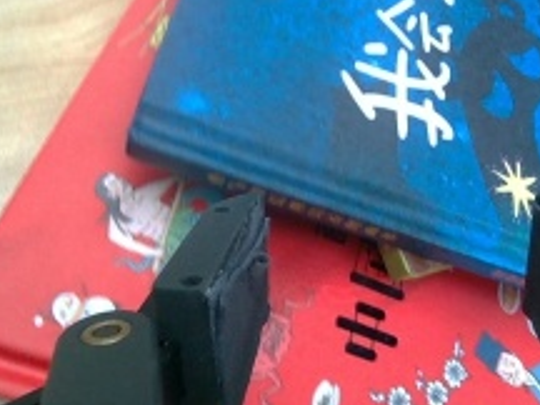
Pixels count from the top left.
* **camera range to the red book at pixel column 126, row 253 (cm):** 13.1
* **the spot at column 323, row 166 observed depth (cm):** 12.8
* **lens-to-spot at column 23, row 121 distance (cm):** 14.8
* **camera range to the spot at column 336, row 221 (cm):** 13.2
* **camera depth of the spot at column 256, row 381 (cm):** 12.8
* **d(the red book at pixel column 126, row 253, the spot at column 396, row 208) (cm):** 6.5
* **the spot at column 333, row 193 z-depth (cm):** 12.9
